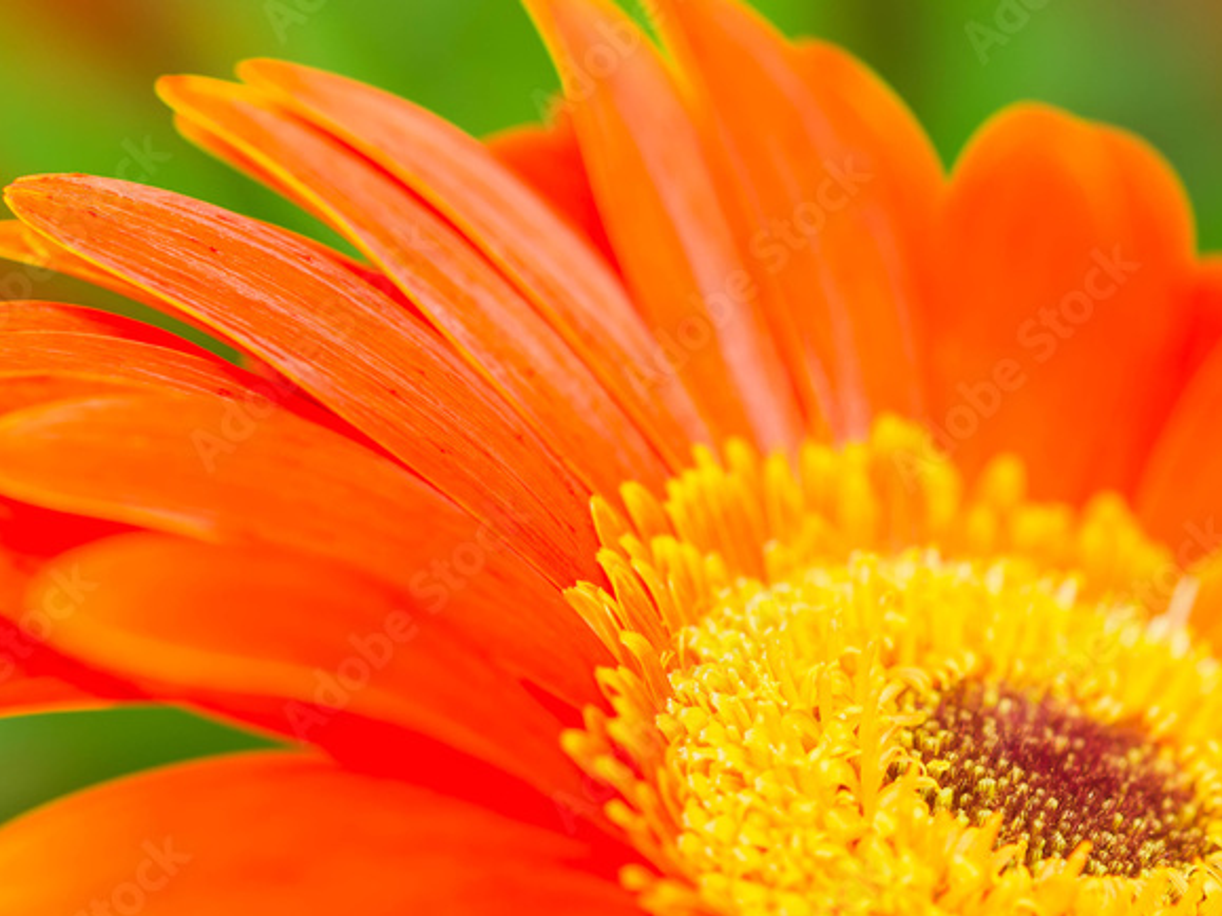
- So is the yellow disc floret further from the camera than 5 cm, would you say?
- yes
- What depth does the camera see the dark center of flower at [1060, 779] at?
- 10.5 cm
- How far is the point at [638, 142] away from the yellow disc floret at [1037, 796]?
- 2.9 cm
